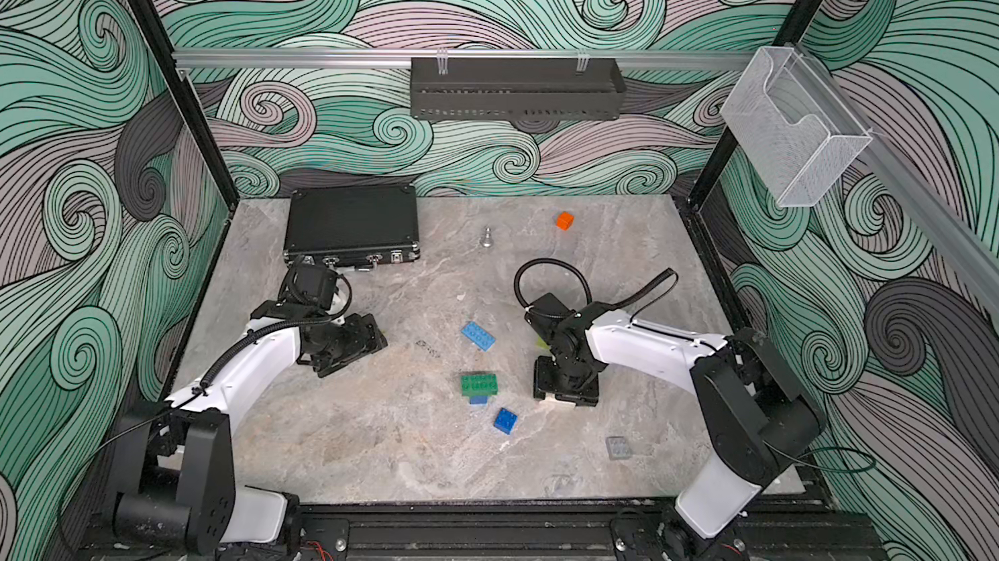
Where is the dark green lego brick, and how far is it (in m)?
(471, 385), 0.866 m
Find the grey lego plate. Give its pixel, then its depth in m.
(618, 447), 0.831 m
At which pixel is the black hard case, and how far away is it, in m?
(386, 227), 1.105 m
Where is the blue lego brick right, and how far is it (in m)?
(504, 420), 0.861 m
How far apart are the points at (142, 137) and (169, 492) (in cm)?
71.5
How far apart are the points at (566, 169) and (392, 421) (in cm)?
72.9
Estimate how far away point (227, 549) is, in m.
0.738
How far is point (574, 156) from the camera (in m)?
1.189
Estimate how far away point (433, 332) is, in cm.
99.7
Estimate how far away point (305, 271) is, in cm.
72.1
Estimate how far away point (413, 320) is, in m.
1.019
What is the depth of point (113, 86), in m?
0.837
